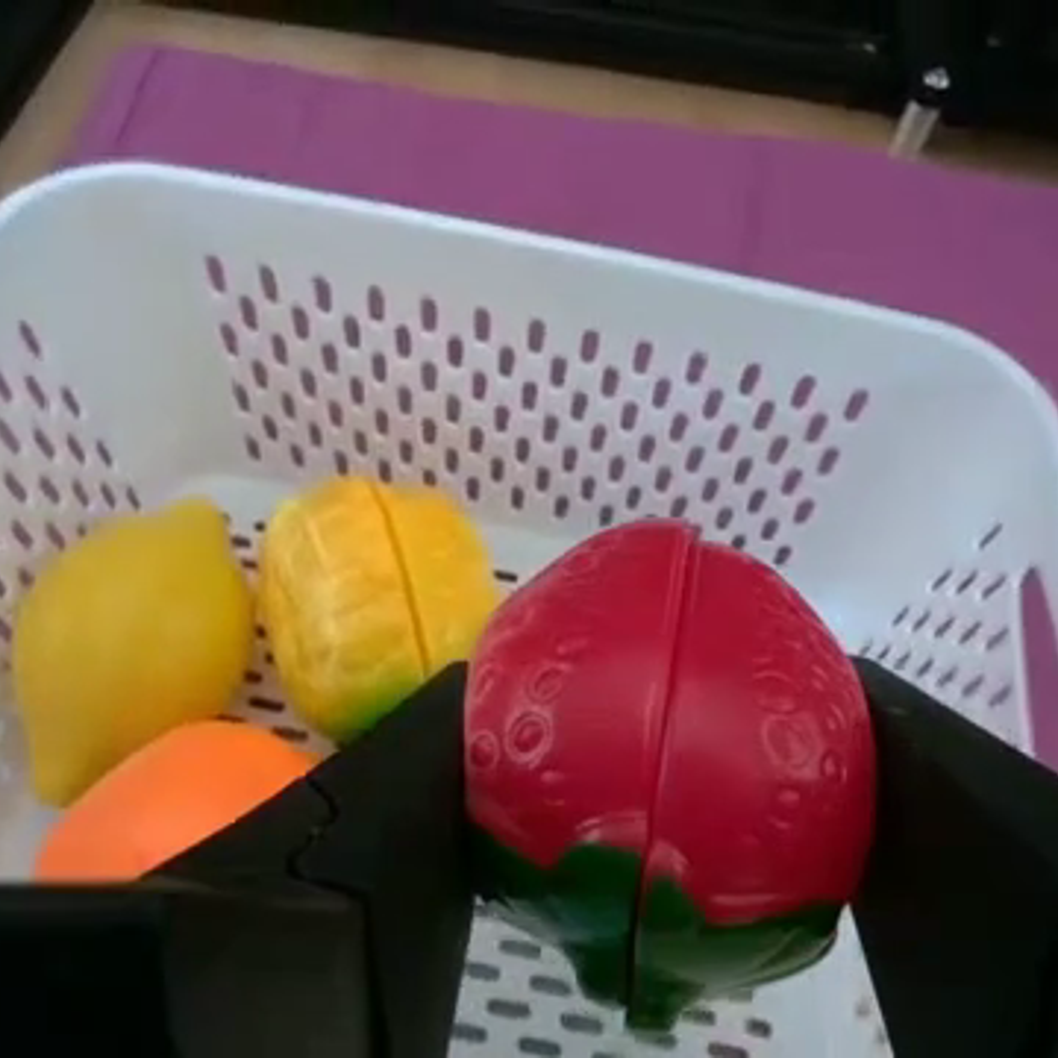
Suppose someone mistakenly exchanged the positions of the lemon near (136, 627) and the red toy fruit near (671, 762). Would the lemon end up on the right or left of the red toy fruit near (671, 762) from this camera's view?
Right
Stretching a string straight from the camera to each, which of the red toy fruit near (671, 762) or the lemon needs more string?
The lemon
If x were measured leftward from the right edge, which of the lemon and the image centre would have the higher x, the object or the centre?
The object
